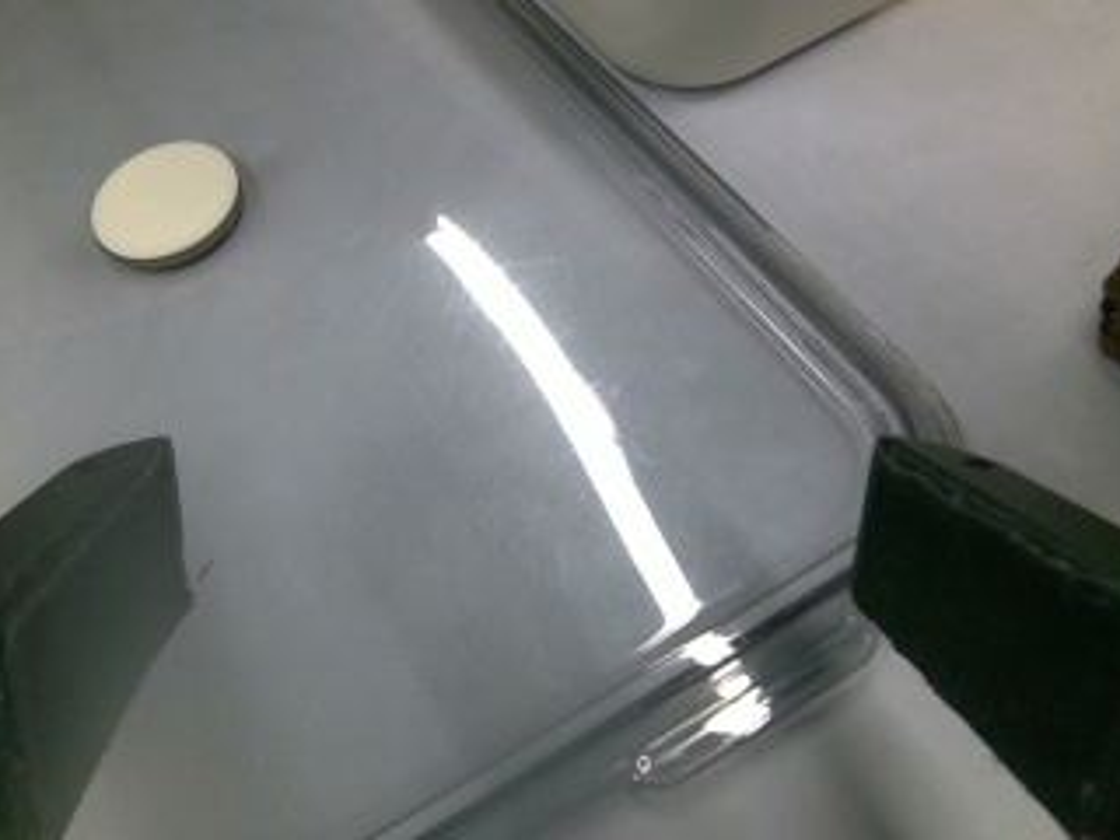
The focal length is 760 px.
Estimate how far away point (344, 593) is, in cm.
13.0
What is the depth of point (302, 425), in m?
0.146
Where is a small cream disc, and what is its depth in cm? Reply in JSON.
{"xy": [166, 208], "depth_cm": 17.2}
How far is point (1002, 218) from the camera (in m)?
0.147
